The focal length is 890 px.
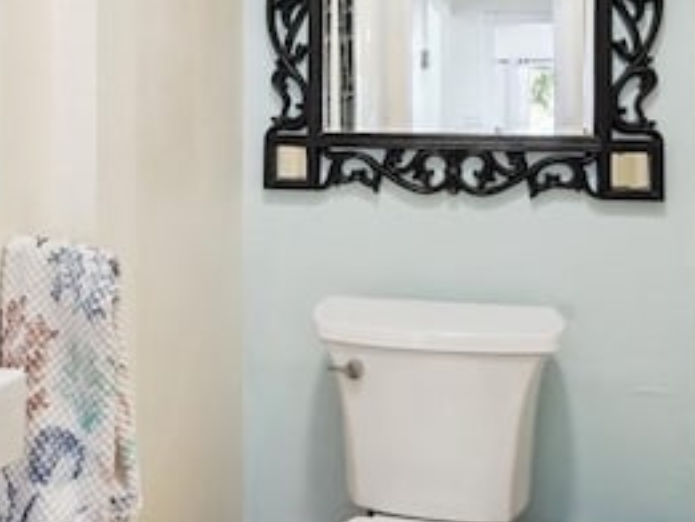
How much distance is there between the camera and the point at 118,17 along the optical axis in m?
1.21

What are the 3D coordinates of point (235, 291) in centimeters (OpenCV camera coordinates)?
(-24, 6, 186)

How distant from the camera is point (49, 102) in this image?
3.79 ft

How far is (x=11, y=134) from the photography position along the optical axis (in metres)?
1.07

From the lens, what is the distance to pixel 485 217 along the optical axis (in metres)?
1.82

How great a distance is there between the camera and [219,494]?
1.81m

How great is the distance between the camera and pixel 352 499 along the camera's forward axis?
1762 mm

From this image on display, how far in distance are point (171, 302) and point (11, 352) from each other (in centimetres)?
44

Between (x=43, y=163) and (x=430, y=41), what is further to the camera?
(x=430, y=41)

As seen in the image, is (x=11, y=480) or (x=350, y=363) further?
(x=350, y=363)

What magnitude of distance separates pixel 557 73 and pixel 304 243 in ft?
2.04

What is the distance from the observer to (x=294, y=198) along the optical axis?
1.88 meters

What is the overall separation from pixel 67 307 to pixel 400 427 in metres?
0.77

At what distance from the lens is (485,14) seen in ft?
5.84

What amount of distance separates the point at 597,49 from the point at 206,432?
1.05m

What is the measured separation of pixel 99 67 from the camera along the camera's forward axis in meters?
1.16

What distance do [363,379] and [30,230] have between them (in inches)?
29.2

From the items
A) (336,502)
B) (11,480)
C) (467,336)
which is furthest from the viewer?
(336,502)

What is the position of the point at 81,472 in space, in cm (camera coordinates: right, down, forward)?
(-32, 25, 107)

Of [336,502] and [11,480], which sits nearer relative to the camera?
[11,480]

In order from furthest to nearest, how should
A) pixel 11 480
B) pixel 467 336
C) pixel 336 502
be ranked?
pixel 336 502
pixel 467 336
pixel 11 480

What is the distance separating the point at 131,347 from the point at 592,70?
1.03 meters

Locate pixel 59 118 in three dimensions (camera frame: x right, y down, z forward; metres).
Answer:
(-0.39, -0.19, 1.16)
